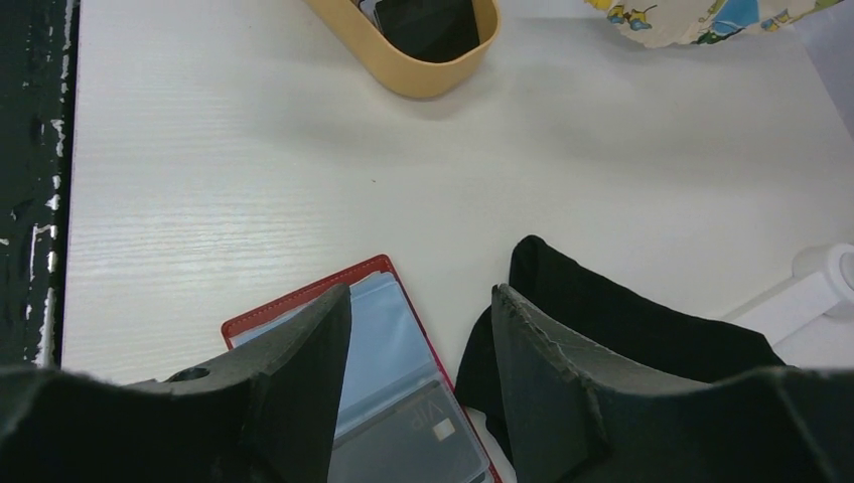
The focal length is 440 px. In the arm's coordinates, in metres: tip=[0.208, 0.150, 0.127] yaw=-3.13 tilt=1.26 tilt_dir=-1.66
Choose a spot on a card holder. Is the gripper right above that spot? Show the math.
Card holder: pixel (396, 376)
Where the gripper would land: (366, 336)
Offset right in the image ~ 0.018 m
Offset up in the image ~ -0.022 m
Image right, in the arm's axes = (cos(yaw), sin(yaw)) = (cos(-3.13), sin(-3.13)) = (-1.000, -0.012)
Image up, in the arm's axes = (-sin(yaw), cos(yaw)) = (0.012, -1.000)
Move = offset right * image right + offset up * image up = 0.018 * (-1.000, -0.012) + (-0.022) * (0.012, -1.000) = (-0.018, 0.022) m
Goal = tip + move = (0.208, 0.150) + (-0.018, 0.022) = (0.190, 0.172) m
Length of the move = sqrt((-0.018)**2 + 0.022**2) = 0.028 m
Lined up (within 0.02 m)? 0.028 >= 0.02, so no
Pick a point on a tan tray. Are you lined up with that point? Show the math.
Tan tray: pixel (419, 79)
Where the gripper would land: (366, 336)
Offset right in the image ~ 0.024 m
Offset up in the image ~ 0.171 m
Image right, in the arm's axes = (cos(yaw), sin(yaw)) = (cos(-3.13), sin(-3.13)) = (-1.000, -0.012)
Image up, in the arm's axes = (-sin(yaw), cos(yaw)) = (0.012, -1.000)
Move = offset right * image right + offset up * image up = 0.024 * (-1.000, -0.012) + 0.171 * (0.012, -1.000) = (-0.022, -0.171) m
Goal = tip + move = (0.208, 0.150) + (-0.022, -0.171) = (0.186, -0.021) m
Length of the move = sqrt((-0.022)**2 + (-0.171)**2) = 0.172 m
Lined up (within 0.02 m)? 0.172 >= 0.02, so no
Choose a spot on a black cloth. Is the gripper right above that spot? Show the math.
Black cloth: pixel (695, 347)
Where the gripper would land: (366, 336)
Offset right in the image ~ 0.210 m
Offset up in the image ~ -0.002 m
Image right, in the arm's axes = (cos(yaw), sin(yaw)) = (cos(-3.13), sin(-3.13)) = (-1.000, -0.012)
Image up, in the arm's axes = (-sin(yaw), cos(yaw)) = (0.012, -1.000)
Move = offset right * image right + offset up * image up = 0.210 * (-1.000, -0.012) + (-0.002) * (0.012, -1.000) = (-0.210, -0.001) m
Goal = tip + move = (0.208, 0.150) + (-0.210, -0.001) = (-0.002, 0.149) m
Length of the move = sqrt((-0.210)**2 + (-0.001)**2) = 0.210 m
Lined up (within 0.02 m)? 0.210 >= 0.02, so no
